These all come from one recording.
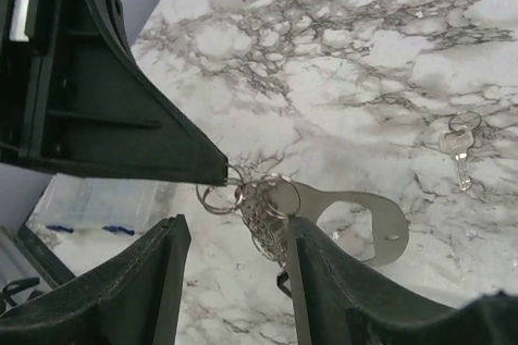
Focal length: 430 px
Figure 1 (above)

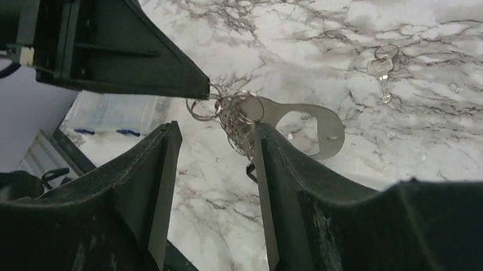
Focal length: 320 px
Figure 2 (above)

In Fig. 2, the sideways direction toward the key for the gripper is right.
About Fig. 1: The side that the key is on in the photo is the right.
